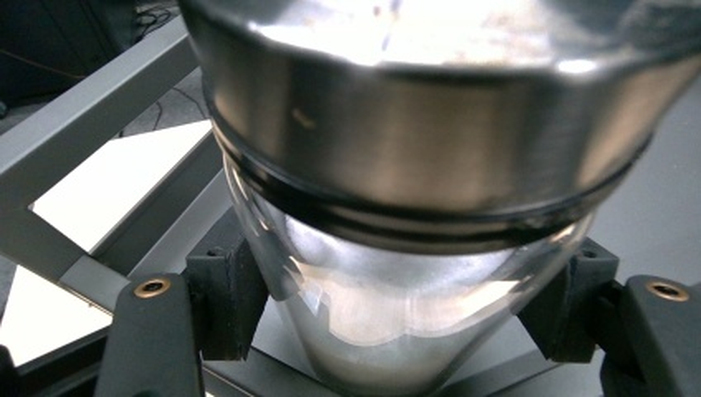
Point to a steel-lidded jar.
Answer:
(397, 189)

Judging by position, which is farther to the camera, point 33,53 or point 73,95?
point 33,53

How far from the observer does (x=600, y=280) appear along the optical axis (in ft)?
0.234

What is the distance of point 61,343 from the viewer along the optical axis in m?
0.236

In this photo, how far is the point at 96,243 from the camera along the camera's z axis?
4.65 inches

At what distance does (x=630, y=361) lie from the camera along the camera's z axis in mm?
62

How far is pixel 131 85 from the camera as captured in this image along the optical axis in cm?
11.2

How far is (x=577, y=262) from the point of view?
7.0cm

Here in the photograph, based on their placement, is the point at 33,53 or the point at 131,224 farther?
the point at 33,53

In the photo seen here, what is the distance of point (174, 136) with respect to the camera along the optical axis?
0.366m

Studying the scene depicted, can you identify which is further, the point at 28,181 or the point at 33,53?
the point at 33,53

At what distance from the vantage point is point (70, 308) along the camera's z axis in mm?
251

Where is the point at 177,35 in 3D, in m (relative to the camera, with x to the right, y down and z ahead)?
(-0.060, -0.057, 0.125)

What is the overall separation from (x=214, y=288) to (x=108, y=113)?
0.074 meters

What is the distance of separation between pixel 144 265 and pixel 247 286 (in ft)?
0.255

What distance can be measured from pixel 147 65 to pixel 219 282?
3.32 inches

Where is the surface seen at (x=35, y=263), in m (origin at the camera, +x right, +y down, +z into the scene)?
(-0.091, 0.019, 0.103)

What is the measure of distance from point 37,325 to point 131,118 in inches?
8.75
